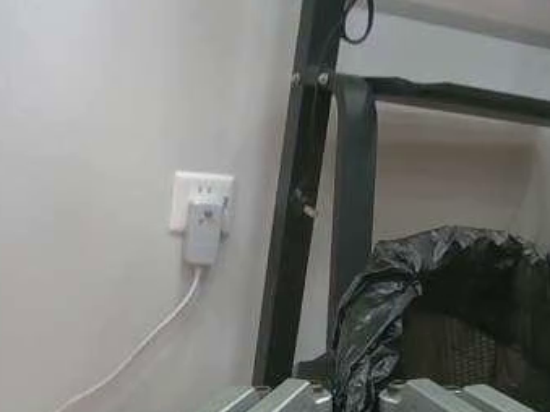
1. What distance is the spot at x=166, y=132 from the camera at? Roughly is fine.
About 0.86m from the camera.
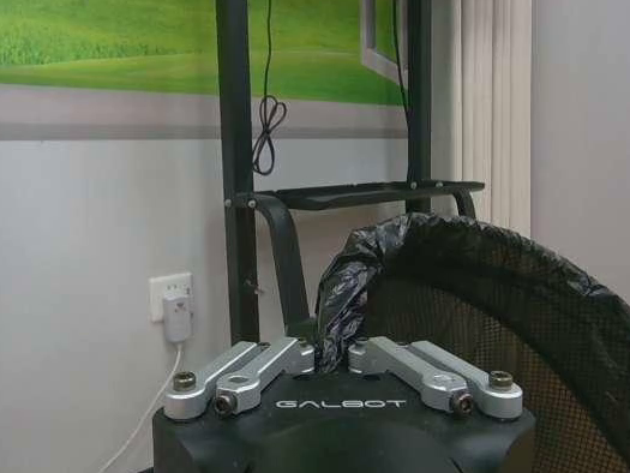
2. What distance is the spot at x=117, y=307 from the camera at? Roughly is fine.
About 0.84m from the camera.
